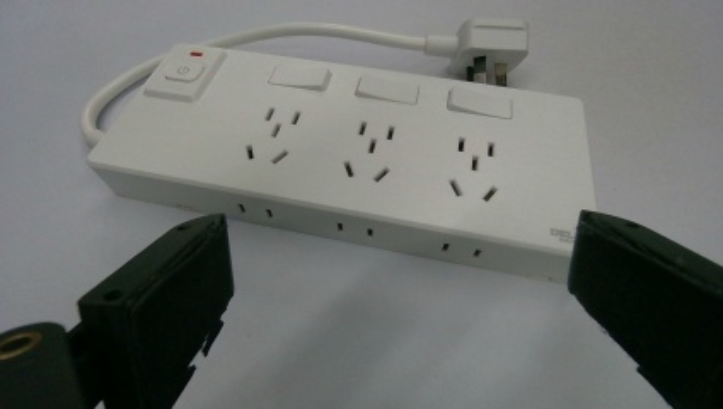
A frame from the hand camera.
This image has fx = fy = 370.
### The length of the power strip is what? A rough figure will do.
21 centimetres.

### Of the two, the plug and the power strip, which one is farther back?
The plug.

